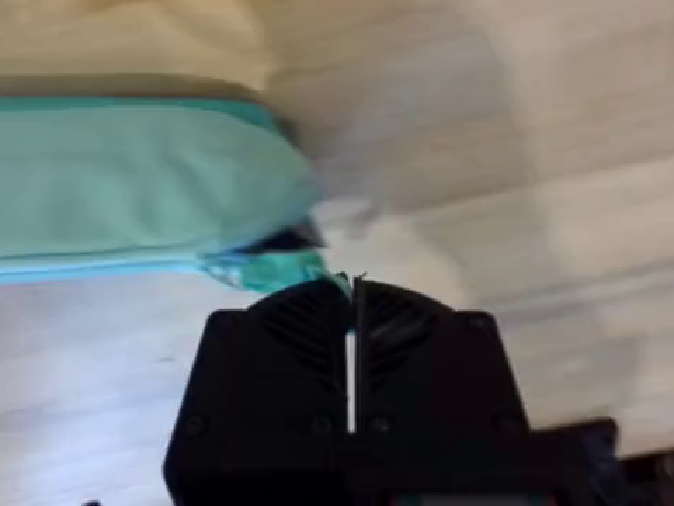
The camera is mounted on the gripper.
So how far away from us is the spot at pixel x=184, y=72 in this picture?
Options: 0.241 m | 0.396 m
0.241 m
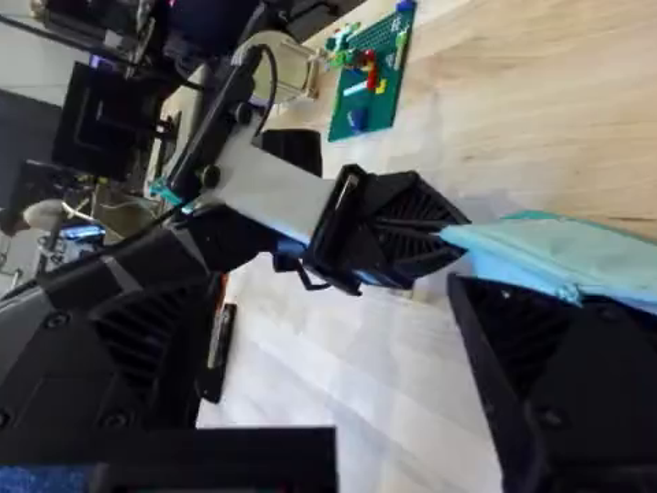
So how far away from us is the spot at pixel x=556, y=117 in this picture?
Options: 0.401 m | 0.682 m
0.401 m
